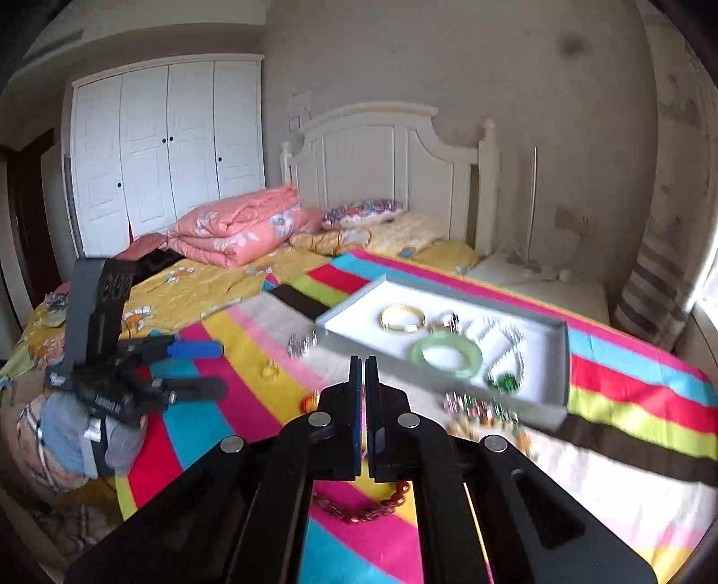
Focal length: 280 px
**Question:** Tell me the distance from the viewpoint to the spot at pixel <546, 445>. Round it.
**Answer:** 18 cm

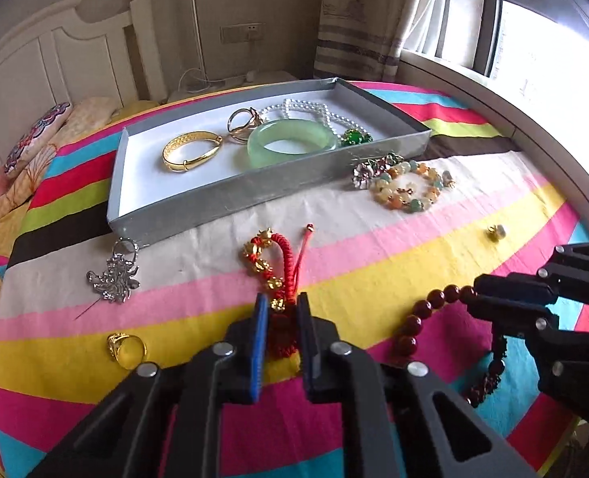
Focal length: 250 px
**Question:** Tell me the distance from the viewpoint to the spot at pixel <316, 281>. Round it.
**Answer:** 14 cm

